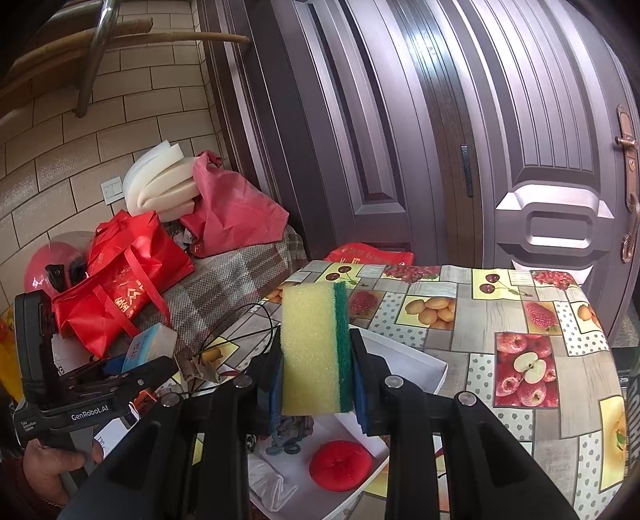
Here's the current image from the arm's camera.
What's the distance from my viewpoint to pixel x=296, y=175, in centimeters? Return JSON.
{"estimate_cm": 86.2}
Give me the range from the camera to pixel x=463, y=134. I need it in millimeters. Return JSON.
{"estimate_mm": 499}
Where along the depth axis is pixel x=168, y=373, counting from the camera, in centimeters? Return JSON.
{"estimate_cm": 16.6}
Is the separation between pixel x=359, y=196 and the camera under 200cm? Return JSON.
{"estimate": true}
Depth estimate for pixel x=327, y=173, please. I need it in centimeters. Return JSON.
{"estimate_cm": 94.6}
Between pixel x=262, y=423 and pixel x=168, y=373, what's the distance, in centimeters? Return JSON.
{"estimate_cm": 15.2}
